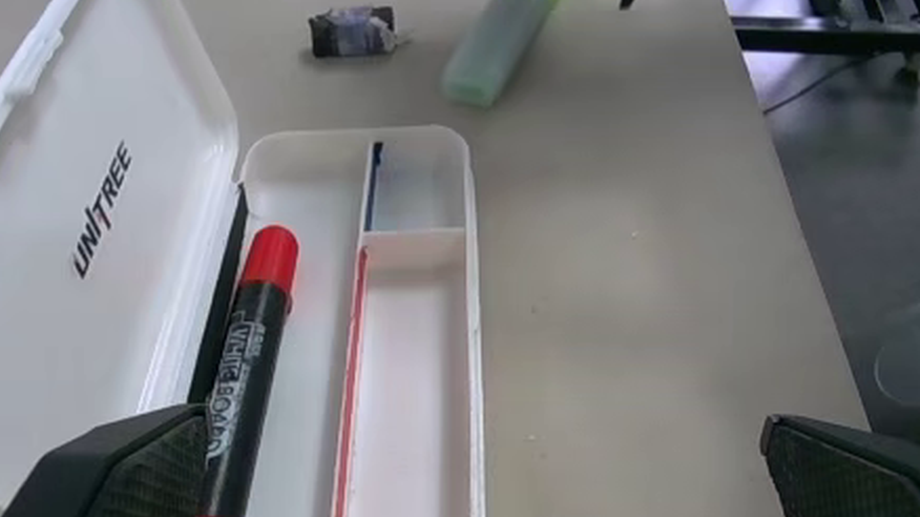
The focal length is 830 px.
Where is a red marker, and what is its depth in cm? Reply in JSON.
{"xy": [236, 410], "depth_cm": 22.6}
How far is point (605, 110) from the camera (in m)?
0.330
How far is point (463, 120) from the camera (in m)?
0.329
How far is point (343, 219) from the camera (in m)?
0.292
